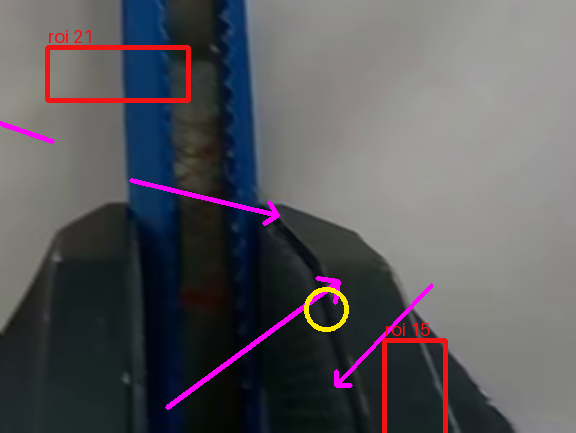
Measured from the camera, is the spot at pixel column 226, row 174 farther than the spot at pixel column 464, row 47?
No.
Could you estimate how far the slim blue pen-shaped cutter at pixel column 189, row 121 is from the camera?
9.5 cm.
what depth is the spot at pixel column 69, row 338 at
6.8 cm.
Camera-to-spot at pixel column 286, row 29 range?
11.4 cm.
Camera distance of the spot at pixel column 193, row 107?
9.6 cm.
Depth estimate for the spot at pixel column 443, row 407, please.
6.9 cm.
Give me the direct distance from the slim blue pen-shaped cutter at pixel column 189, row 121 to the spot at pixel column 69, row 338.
3.5 cm.
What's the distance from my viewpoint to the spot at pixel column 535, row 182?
11.2 cm.
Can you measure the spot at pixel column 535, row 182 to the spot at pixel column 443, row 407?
5.1 cm.
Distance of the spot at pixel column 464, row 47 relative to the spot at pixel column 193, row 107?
3.9 cm.
